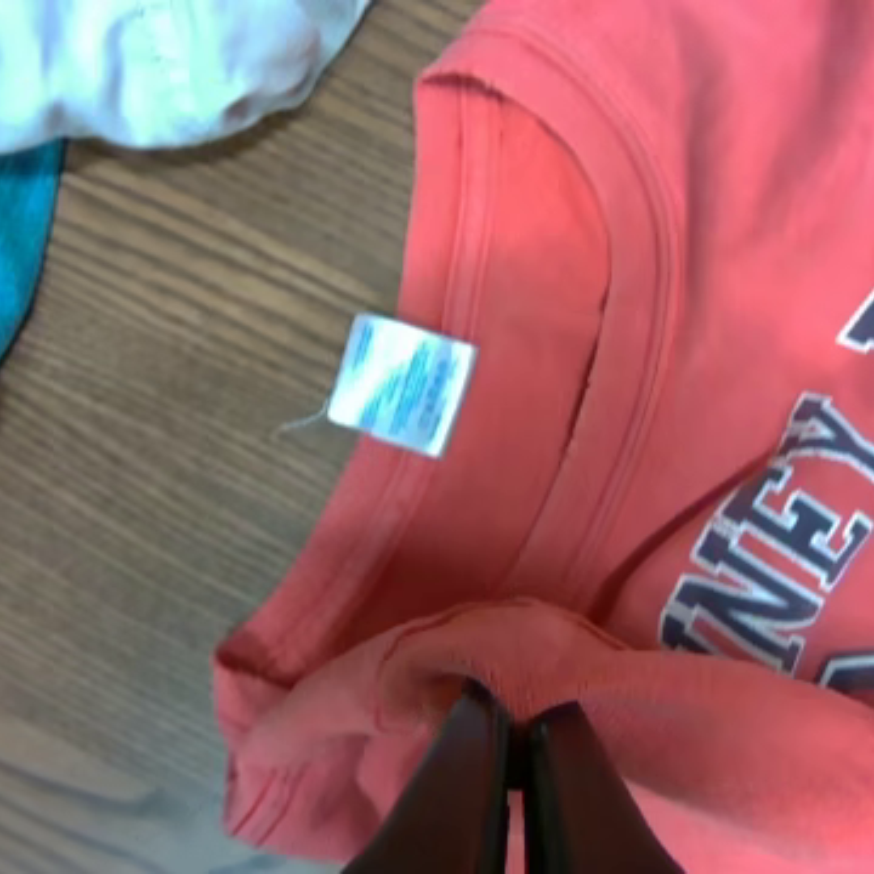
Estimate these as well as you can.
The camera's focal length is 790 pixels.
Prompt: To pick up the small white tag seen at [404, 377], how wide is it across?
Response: About 3.6 centimeters, judging by the image.

